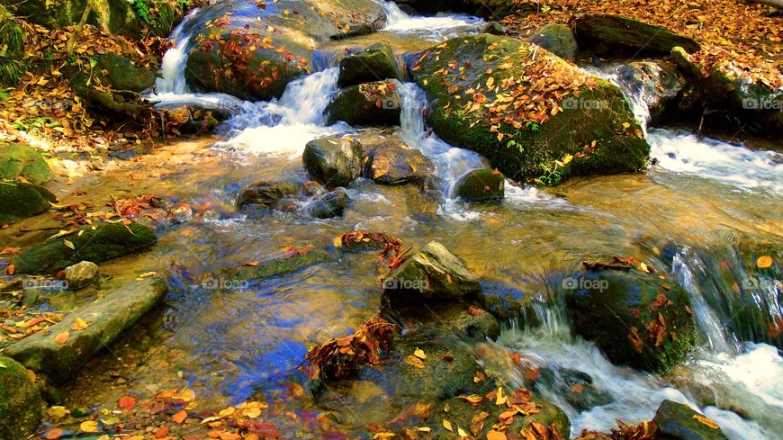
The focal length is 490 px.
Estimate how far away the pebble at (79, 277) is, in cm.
447.3
